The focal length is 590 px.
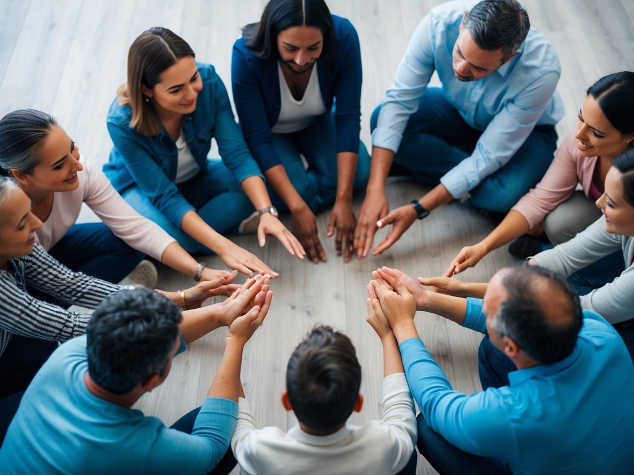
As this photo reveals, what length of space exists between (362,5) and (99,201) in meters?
2.04

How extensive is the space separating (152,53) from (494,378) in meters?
1.45

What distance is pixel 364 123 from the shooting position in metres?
2.85

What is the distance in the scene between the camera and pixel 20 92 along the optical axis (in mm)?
2905

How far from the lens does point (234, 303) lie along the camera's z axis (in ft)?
5.99

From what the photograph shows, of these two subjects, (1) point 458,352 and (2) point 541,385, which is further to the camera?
(1) point 458,352

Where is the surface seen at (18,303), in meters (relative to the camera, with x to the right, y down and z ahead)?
(-0.81, 0.18, 1.62)

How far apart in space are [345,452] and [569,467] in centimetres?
49

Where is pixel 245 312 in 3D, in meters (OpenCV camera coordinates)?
(-0.22, 0.23, 1.86)

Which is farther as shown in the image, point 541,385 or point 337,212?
point 337,212

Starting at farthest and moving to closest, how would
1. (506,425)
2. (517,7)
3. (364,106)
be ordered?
(364,106), (517,7), (506,425)

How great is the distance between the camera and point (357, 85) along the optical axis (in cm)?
232

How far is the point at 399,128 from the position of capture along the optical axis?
7.78 ft

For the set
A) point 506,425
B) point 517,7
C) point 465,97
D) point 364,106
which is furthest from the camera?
point 364,106

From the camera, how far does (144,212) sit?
88.9 inches

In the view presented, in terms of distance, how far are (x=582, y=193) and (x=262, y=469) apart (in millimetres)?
1562

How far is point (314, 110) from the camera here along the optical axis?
239 centimetres

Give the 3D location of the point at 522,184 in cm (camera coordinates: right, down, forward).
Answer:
(81, -21, 233)

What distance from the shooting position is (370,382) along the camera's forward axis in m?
2.00

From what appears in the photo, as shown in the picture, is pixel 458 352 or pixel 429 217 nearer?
pixel 458 352

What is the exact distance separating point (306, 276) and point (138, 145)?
2.58ft

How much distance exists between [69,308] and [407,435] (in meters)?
1.37

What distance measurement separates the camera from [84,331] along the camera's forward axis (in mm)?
1721
